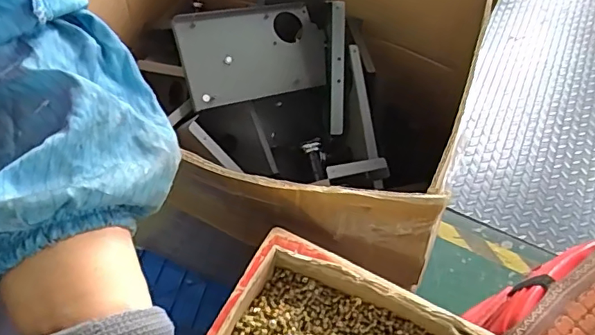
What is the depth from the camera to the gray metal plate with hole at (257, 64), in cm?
78.0
